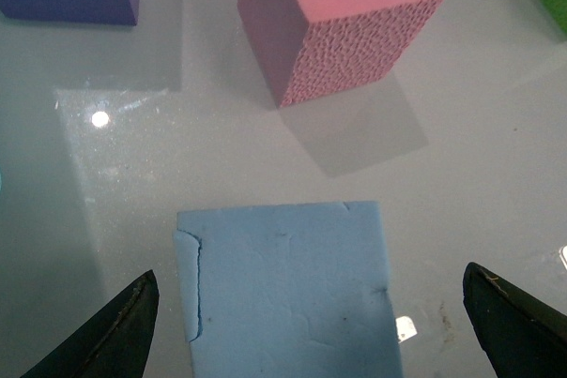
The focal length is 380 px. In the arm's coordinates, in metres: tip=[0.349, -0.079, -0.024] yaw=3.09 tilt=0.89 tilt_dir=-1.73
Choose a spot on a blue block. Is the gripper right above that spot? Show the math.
Blue block: at (290, 306)
Spot straight below the gripper: (299, 266)
Offset right in the picture ~ -0.002 m
Offset up in the picture ~ -0.010 m
Picture right, in the arm's axes = (cos(yaw), sin(yaw)) = (cos(3.09), sin(3.09)) = (-0.999, 0.052)
Picture up, in the arm's axes = (-sin(yaw), cos(yaw)) = (-0.052, -0.999)
Move = offset right * picture right + offset up * picture up = -0.002 * (-0.999, 0.052) + (-0.010) * (-0.052, -0.999) = (0.003, 0.010) m
Target = tip + move = (0.349, -0.079) + (0.003, 0.010) = (0.352, -0.069) m
Distance to move = sqrt(0.003**2 + 0.010**2) = 0.010 m
Lined up (within 0.02 m)? 0.010 < 0.02, so yes
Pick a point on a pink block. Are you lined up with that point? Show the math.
Pink block: at (356, 47)
Spot straight below the gripper: (299, 266)
Offset right in the picture ~ 0.028 m
Offset up in the picture ~ 0.092 m
Picture right, in the arm's axes = (cos(yaw), sin(yaw)) = (cos(3.09), sin(3.09)) = (-0.999, 0.052)
Picture up, in the arm's axes = (-sin(yaw), cos(yaw)) = (-0.052, -0.999)
Move = offset right * picture right + offset up * picture up = 0.028 * (-0.999, 0.052) + 0.092 * (-0.052, -0.999) = (-0.033, -0.090) m
Target = tip + move = (0.349, -0.079) + (-0.033, -0.090) = (0.316, -0.169) m
Distance to move = sqrt((-0.033)**2 + (-0.090)**2) = 0.096 m
Lined up (within 0.02 m)? 0.096 >= 0.02, so no
